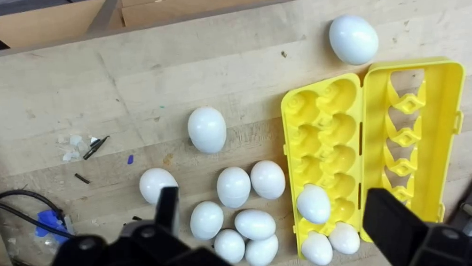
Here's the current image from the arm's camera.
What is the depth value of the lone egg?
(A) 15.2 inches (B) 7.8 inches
A
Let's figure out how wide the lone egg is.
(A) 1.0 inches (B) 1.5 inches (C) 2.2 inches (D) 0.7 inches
C
